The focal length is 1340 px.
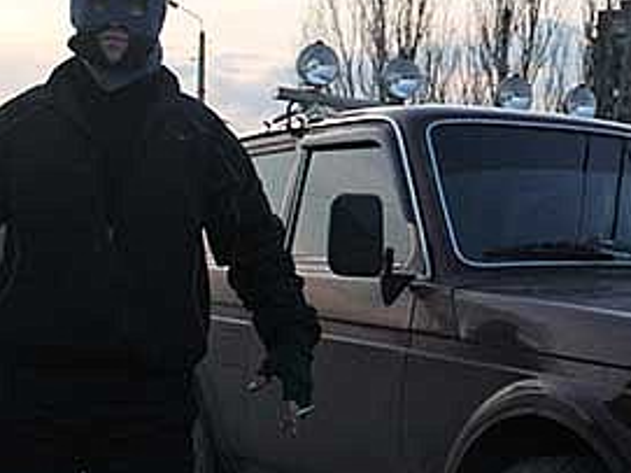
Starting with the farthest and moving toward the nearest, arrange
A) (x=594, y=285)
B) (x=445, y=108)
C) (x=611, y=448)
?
(x=445, y=108) → (x=594, y=285) → (x=611, y=448)

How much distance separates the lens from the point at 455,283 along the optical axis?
4162 millimetres

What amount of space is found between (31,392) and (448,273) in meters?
1.43

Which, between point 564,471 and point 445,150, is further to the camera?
point 445,150

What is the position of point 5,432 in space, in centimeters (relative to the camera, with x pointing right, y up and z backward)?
(-74, -47, -335)

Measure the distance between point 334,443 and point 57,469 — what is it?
151cm

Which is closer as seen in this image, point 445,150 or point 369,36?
point 445,150

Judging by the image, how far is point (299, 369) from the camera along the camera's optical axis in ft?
11.7

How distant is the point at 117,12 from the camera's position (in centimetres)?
347

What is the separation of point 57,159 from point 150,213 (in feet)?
0.87

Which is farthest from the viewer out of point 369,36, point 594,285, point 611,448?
point 369,36

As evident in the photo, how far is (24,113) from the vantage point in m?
3.50

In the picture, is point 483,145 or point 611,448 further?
point 483,145

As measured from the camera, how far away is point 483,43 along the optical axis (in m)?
29.8

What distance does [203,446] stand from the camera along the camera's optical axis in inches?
233

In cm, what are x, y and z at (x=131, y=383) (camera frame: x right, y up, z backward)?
(-44, -36, -334)

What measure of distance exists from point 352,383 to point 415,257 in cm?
51

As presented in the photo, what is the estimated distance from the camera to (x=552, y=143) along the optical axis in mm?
4595

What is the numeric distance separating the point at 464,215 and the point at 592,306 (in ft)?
2.82

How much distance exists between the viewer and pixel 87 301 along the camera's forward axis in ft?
10.8

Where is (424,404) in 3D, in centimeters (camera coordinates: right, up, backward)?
(34, -52, -413)

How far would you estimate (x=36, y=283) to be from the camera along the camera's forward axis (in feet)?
10.9

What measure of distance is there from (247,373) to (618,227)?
5.82 feet
